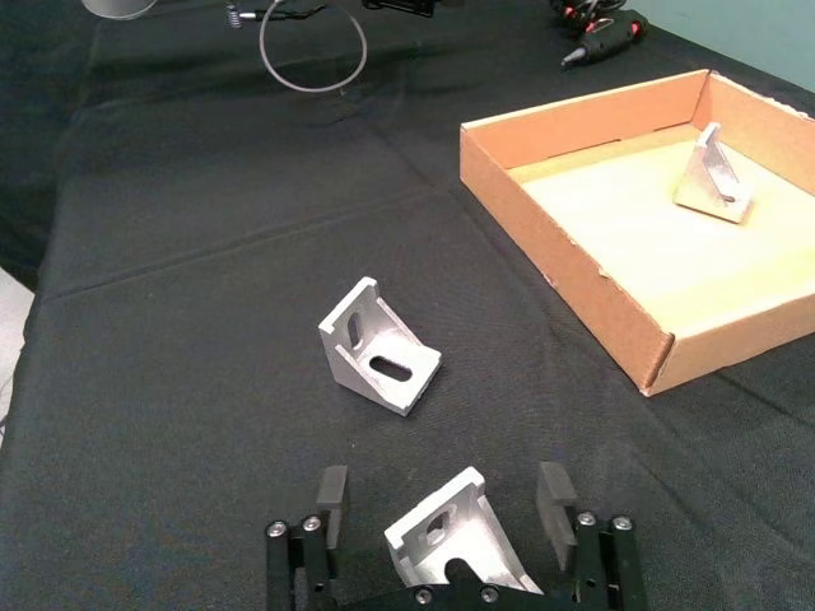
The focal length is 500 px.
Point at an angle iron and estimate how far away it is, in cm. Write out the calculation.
Position in the image: (459, 549)
Opposite edges: (403, 582), (503, 531)
Span in the image = √((503 - 403)² + (582 - 531)²) = 112 px
True span ≈ 3.7 cm
Distance = focal length · true span / span in the image = 500 · 3.7 / 112 = 16.5 cm
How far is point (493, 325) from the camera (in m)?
0.258
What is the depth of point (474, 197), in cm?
33.5
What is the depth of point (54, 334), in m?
0.269
